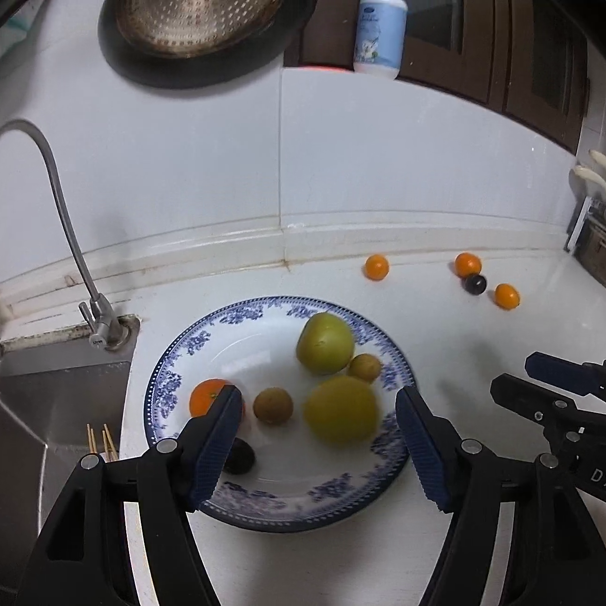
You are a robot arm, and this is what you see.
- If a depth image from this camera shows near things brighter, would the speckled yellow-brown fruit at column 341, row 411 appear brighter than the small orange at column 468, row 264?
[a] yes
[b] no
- [a]
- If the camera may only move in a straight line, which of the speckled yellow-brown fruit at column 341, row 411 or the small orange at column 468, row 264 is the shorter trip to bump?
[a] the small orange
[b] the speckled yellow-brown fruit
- [b]
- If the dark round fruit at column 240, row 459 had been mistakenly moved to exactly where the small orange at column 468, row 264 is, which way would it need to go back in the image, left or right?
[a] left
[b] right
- [a]
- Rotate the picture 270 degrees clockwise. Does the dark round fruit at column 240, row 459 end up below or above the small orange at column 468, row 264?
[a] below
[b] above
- [a]
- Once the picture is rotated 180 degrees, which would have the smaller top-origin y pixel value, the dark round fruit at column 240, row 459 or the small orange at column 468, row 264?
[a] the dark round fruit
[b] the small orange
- [a]
